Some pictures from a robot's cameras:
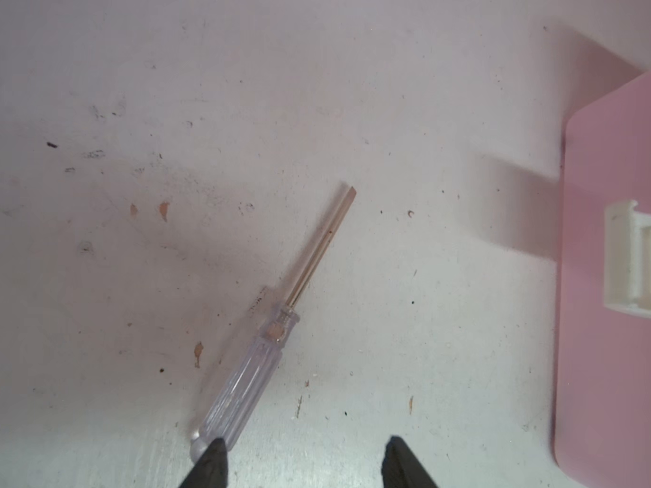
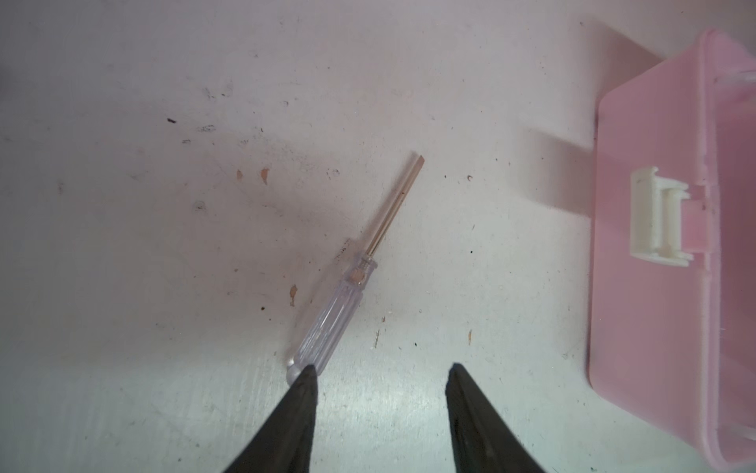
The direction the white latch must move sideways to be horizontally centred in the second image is left.
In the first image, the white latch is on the right.
